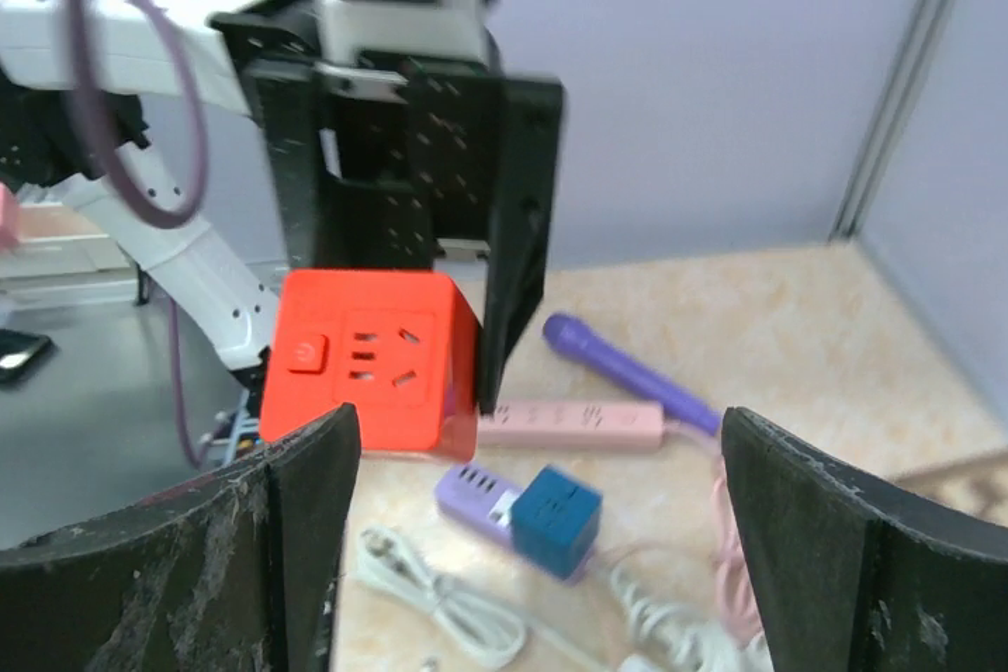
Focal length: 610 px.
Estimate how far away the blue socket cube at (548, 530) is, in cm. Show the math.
True span ≈ 7.8 cm
Opposite edges: (531, 559), (578, 483)
Span in the image = √((578 − 531)² + (559 − 483)²) = 89 px
Distance from the camera = focal length × true span / span in the image = 610 × 7.8 / 89 = 53.5 cm
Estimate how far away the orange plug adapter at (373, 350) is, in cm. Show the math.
True span ≈ 6.0 cm
Opposite edges: (366, 452), (380, 270)
Span in the image = √((380 − 366)² + (452 − 270)²) = 183 px
Distance from the camera = focal length × true span / span in the image = 610 × 6.0 / 183 = 20.0 cm
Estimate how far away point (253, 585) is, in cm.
9.4
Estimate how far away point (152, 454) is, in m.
0.645
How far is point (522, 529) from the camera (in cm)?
50.5
